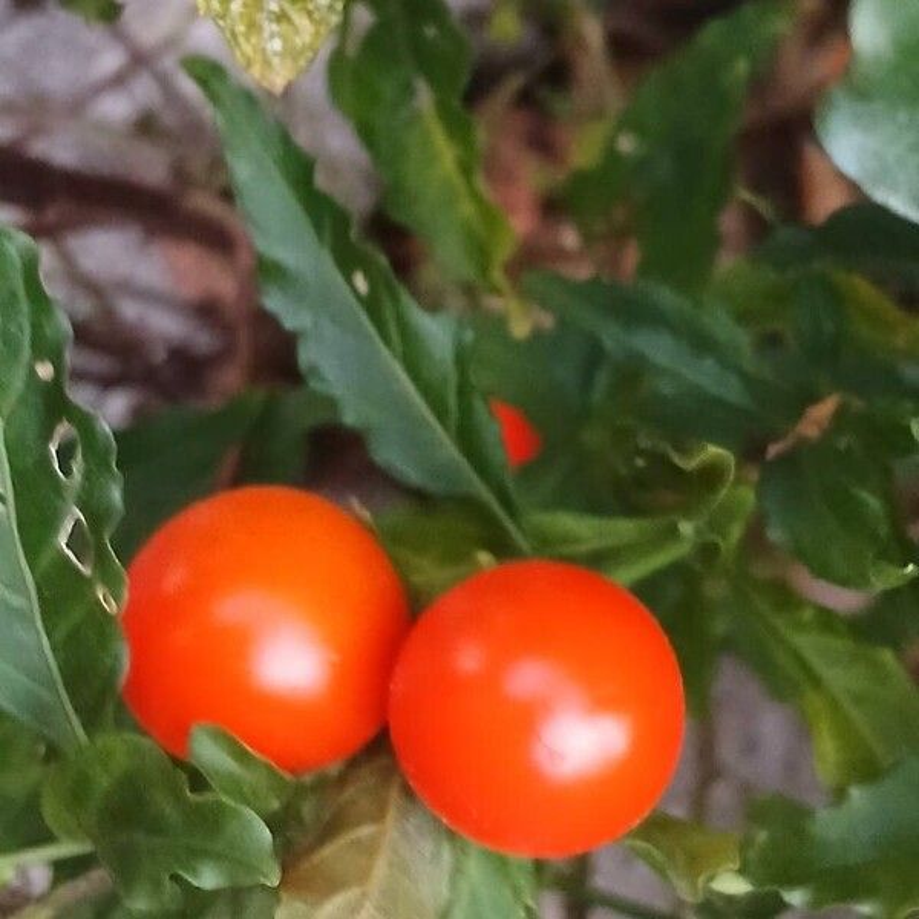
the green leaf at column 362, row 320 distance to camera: 4.5 in.
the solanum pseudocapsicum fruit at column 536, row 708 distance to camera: 4.0 in.
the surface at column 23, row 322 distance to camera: 3.9 in.
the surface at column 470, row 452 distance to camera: 4.6 in.
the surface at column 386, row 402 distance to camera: 4.6 in.
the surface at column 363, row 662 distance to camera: 4.2 in.
